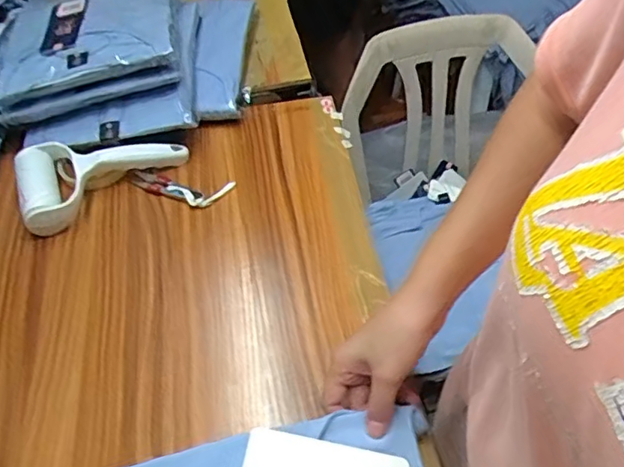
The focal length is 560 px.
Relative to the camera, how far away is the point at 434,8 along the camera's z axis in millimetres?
1809

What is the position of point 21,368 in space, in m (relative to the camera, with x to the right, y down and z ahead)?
(-0.271, 0.126, 0.513)

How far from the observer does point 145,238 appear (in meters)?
0.61

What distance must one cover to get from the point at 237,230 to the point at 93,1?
0.38 m

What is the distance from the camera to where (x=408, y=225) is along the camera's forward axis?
1169 mm

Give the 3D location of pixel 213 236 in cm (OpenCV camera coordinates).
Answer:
(-10.9, 0.3, 61.7)

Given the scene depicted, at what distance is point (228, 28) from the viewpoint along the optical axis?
85.3 cm

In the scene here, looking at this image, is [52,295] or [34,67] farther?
[34,67]

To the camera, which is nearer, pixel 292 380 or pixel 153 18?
pixel 292 380

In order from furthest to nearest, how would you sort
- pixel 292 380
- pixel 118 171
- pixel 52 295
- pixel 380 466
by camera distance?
pixel 118 171
pixel 52 295
pixel 292 380
pixel 380 466

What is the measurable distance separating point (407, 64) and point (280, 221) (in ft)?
1.89

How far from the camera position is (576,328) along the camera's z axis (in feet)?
0.63

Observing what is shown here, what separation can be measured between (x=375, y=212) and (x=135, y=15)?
0.64 meters

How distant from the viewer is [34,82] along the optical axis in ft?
2.13

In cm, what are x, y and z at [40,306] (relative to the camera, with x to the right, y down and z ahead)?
(-27.3, 7.3, 55.4)

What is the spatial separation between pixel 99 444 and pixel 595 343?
41.6 cm

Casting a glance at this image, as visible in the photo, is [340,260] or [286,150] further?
[286,150]

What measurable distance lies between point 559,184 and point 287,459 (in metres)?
0.29

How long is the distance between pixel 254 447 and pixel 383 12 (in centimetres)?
183.1

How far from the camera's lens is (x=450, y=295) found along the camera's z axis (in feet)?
1.37

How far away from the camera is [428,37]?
3.400 ft

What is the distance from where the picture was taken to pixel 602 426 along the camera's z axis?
0.18 metres

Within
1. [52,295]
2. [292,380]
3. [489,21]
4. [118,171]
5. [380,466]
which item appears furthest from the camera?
[489,21]
